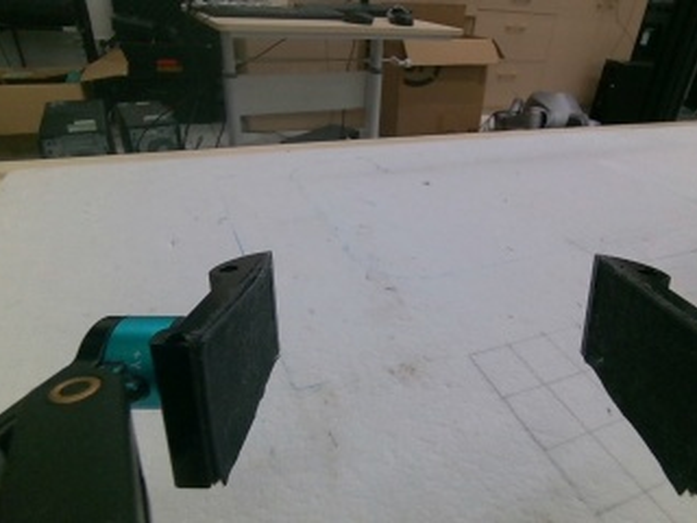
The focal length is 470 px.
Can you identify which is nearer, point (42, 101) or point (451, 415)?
point (451, 415)

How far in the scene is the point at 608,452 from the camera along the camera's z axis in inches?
5.98

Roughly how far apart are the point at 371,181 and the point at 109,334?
0.924 ft

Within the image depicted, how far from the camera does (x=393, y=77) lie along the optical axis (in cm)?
233.7

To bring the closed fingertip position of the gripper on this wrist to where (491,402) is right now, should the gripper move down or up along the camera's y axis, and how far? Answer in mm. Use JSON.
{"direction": "down", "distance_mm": 44}

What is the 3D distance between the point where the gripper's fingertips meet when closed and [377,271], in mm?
133

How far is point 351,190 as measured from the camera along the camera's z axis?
0.334 meters

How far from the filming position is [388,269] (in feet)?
0.811

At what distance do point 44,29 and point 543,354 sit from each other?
3014mm

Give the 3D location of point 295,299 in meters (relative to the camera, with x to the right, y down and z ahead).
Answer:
(-0.024, 0.018, 0.224)

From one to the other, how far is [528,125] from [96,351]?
2.674 m

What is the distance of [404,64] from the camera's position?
7.249 feet

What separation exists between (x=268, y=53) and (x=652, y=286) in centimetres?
244.0

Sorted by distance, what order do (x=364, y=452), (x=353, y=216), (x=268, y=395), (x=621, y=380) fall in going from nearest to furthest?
1. (x=621, y=380)
2. (x=364, y=452)
3. (x=268, y=395)
4. (x=353, y=216)

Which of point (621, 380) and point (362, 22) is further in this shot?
point (362, 22)

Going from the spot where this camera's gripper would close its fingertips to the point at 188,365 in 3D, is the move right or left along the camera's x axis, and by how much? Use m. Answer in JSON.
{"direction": "left", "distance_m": 0.041}

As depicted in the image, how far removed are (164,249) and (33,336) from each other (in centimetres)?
7.6

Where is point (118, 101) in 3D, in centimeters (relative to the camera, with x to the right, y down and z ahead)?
(-106.4, -74.6, 227.9)

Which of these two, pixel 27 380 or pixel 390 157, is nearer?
pixel 27 380

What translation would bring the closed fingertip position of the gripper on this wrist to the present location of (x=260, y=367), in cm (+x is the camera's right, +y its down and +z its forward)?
(-3.5, 1.3, -2.0)

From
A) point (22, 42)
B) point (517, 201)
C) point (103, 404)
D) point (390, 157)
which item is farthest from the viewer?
point (22, 42)

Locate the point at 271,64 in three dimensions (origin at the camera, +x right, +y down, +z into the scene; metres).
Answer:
(-0.366, -0.944, 2.292)

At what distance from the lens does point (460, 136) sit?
1.506 ft

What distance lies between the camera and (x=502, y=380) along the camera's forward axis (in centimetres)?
18.0

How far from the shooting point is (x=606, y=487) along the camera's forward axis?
141 millimetres

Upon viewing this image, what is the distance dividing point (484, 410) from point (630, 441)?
0.165 feet

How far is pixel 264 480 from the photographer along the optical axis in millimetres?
145
